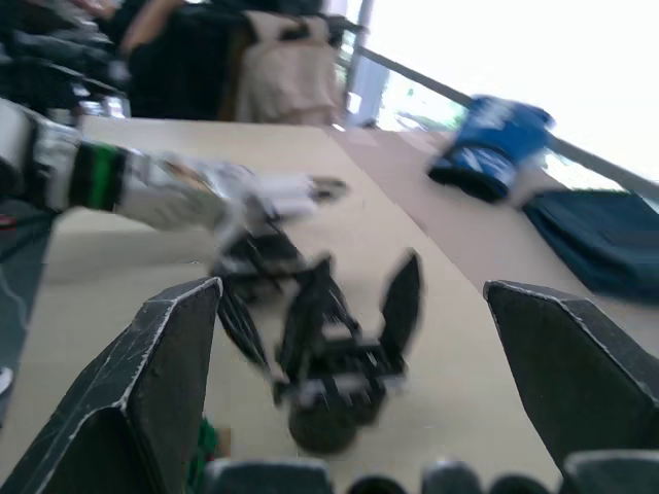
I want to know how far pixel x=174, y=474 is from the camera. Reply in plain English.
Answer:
Approximately 67 millimetres.
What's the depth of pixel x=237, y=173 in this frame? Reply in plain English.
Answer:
Its depth is about 337 millimetres.
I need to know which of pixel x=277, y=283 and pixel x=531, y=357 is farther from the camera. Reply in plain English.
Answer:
I'd go with pixel x=277, y=283.
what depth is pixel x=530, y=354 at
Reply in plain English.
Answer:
I'd estimate 85 millimetres.
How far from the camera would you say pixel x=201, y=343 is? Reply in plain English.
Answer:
Around 87 millimetres.
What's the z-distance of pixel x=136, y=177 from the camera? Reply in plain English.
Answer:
About 315 millimetres.
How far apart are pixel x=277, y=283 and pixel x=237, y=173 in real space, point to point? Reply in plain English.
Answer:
Close to 98 millimetres.
